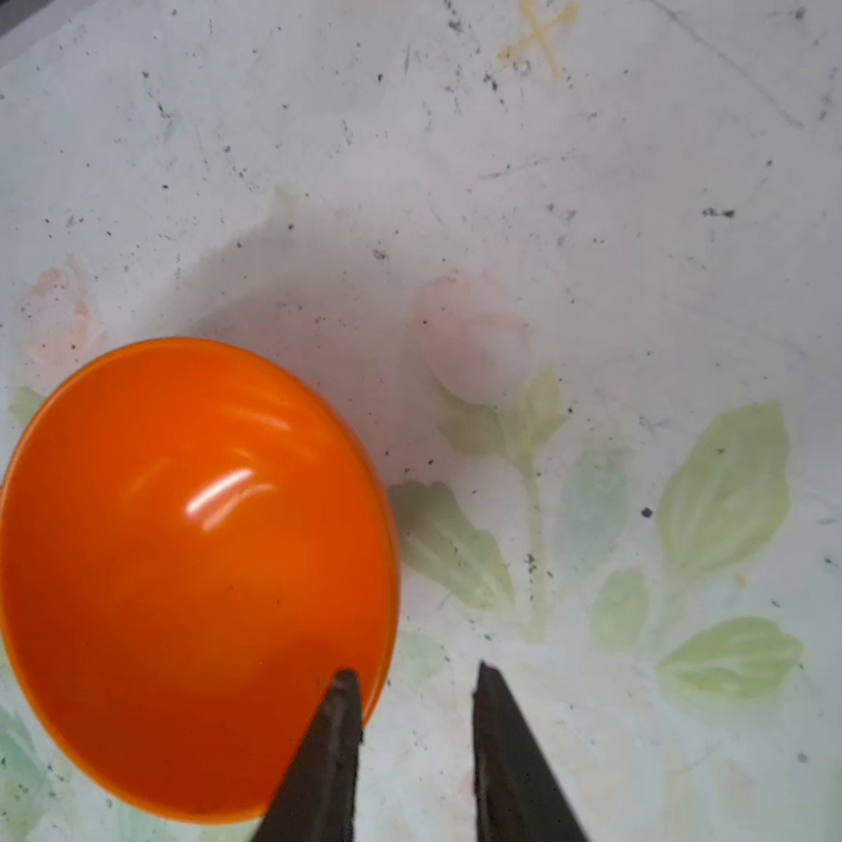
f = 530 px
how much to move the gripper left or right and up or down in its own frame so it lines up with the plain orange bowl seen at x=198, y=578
6.8 centimetres left, then 4.1 centimetres down
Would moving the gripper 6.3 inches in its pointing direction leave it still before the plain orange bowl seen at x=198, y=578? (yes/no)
no
